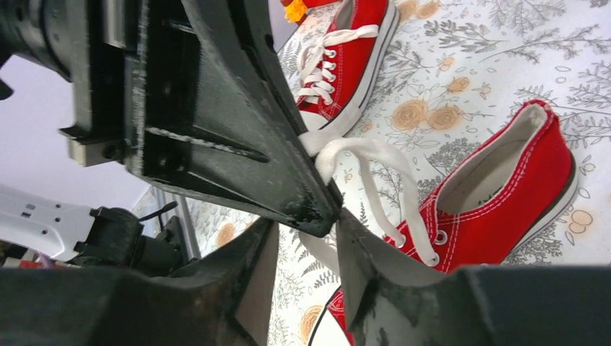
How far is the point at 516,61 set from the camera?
0.28 m

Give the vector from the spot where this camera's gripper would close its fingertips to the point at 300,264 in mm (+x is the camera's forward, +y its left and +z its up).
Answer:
(194, 8, -78)

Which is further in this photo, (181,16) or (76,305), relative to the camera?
(181,16)

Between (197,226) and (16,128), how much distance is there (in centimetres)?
40.4

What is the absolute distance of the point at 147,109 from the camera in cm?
11.6

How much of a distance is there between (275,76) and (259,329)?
3.74 inches

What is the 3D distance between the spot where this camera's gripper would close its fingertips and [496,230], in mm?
123

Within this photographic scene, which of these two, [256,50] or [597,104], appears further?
[597,104]

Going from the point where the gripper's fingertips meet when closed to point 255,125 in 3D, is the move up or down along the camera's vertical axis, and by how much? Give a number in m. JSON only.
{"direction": "up", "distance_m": 0.038}

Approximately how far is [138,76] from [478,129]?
27.3 centimetres

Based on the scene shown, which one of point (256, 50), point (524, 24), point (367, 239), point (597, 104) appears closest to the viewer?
point (367, 239)

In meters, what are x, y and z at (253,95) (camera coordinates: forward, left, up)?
(0.111, 0.020, 0.029)

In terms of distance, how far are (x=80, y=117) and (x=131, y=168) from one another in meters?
0.03

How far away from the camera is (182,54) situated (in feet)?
0.39

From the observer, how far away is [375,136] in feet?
1.17

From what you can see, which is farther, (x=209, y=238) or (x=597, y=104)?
(x=209, y=238)

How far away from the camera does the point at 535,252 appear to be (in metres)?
0.21

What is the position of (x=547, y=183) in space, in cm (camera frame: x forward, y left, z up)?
(18.9, -14.6, -0.4)

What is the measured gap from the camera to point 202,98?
0.12 metres

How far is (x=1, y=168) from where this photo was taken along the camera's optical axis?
599 millimetres

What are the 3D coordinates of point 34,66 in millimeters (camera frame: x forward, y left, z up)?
(550, 488, 196)

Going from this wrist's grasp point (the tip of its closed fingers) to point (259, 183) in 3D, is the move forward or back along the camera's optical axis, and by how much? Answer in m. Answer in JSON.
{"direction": "back", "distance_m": 0.025}

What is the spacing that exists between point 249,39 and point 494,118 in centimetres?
24.1

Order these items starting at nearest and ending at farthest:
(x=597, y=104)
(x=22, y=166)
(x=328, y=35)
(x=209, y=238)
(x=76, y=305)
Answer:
(x=76, y=305)
(x=597, y=104)
(x=328, y=35)
(x=209, y=238)
(x=22, y=166)

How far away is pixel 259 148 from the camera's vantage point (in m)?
0.12

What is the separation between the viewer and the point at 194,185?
5.14 inches

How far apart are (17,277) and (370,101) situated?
1.258ft
